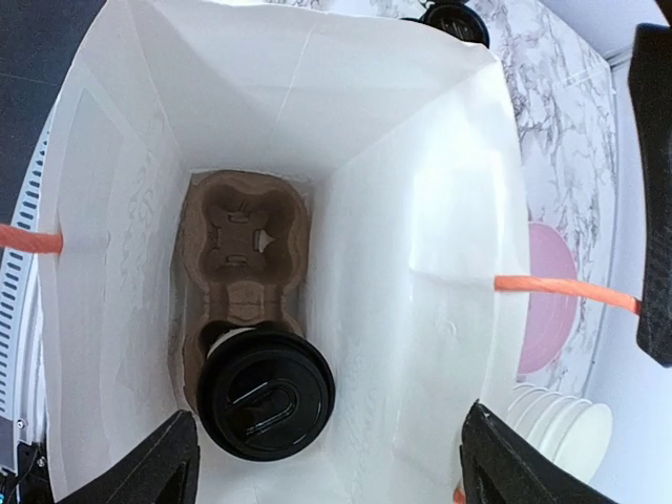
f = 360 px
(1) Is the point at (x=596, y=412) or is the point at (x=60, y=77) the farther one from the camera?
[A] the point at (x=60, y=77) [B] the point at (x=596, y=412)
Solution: [A] the point at (x=60, y=77)
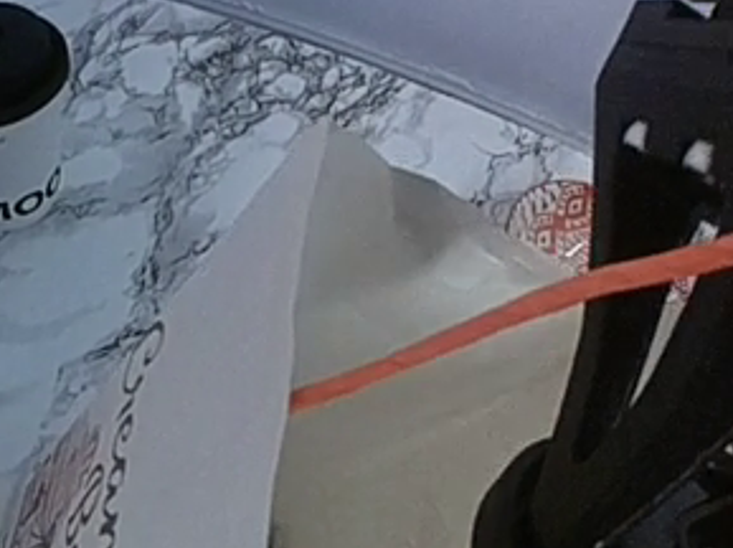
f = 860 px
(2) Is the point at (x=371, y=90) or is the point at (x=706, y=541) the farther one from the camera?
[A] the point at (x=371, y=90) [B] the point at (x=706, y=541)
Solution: [A] the point at (x=371, y=90)
